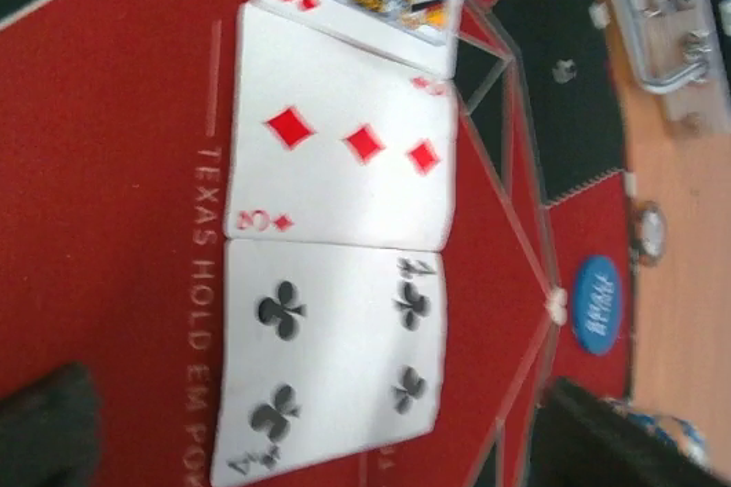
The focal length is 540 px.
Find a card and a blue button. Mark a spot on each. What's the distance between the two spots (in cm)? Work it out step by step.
Card: pixel (336, 326), depth ≈ 15.6 cm
Blue button: pixel (596, 289), depth ≈ 26.3 cm
Difference in the image plane ≈ 13.3 cm
Depth difference = 26.3 − 15.6 = 10.7 cm
Total distance = √(difference in the image plane² + depth difference²) = √(13.3² + 10.7²) = 17.1 cm
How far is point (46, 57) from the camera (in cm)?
10.7
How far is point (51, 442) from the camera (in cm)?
7.7
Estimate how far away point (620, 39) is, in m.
0.296
